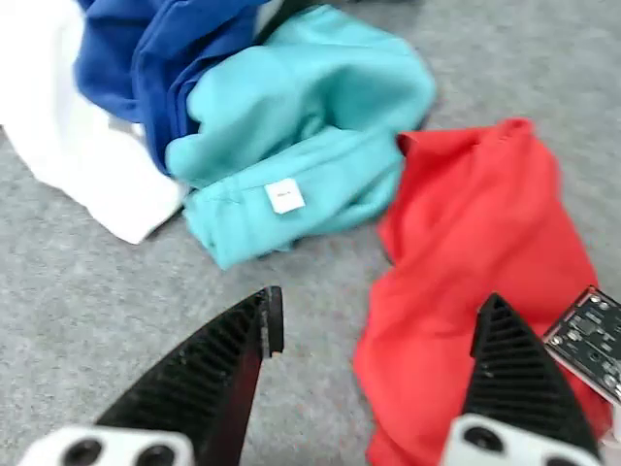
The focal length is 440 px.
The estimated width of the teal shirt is twelve centimetres.
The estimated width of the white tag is two centimetres.
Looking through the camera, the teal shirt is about twenty-seven centimetres away.
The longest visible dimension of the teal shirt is eighteen centimetres.
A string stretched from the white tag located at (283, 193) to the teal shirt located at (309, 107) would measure six centimetres.
